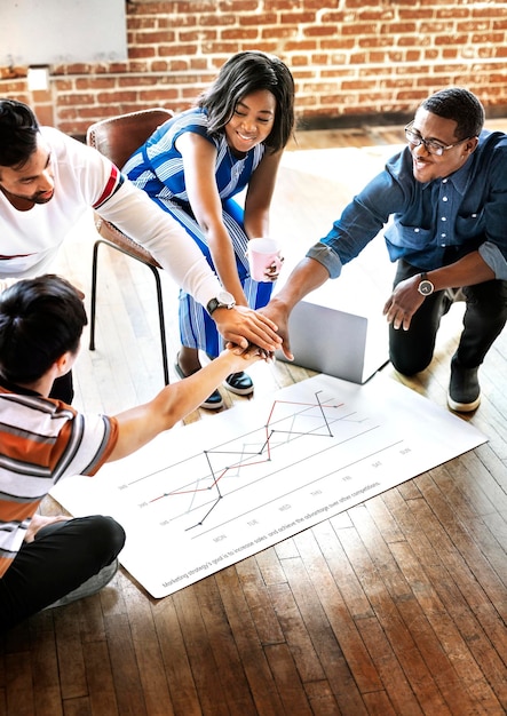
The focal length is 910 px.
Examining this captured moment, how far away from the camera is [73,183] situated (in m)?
2.30

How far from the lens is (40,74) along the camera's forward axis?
15.3 ft

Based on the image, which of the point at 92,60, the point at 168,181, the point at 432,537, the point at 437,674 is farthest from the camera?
the point at 92,60

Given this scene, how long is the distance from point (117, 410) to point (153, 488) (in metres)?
0.44

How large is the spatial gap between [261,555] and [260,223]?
1.07 meters

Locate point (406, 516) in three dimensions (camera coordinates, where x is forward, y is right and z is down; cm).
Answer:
(242, 41, 42)

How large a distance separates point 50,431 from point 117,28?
3475 millimetres

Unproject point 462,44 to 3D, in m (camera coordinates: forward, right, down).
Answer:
(5.29, 1.22, -1.83)

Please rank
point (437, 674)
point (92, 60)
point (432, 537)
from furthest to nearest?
1. point (92, 60)
2. point (432, 537)
3. point (437, 674)

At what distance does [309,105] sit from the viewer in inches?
206

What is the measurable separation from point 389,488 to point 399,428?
27cm

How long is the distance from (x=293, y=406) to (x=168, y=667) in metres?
1.04

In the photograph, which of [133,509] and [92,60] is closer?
[133,509]

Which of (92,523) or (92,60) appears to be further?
(92,60)

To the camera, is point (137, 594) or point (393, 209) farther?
point (393, 209)

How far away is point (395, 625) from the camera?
209 cm

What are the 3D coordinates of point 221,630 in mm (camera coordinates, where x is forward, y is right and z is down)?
(2074, -73, 624)

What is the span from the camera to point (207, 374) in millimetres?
2055

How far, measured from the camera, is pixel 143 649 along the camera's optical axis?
2.02 metres

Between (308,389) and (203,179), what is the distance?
0.75 meters

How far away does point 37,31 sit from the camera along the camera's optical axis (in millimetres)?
4539

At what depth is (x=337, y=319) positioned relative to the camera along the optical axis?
287cm

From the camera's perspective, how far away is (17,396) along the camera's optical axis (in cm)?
169
